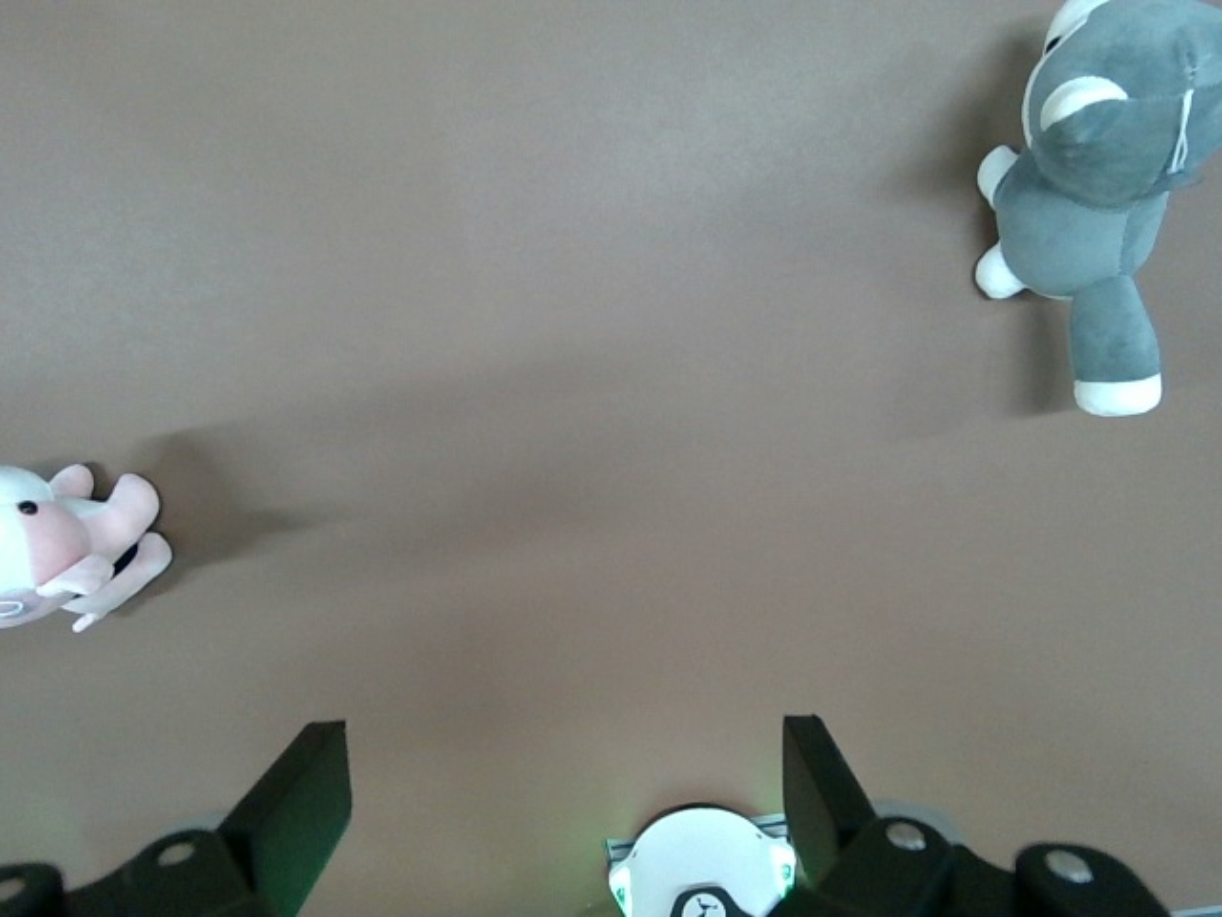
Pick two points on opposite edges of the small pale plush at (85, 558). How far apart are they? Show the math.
True size ≈ 13.9 cm
Edge pixels: (85, 467), (85, 627)
Size in the image = 627 − 467 = 160 px
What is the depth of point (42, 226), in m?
0.573
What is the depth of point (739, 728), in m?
0.701
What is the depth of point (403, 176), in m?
0.562
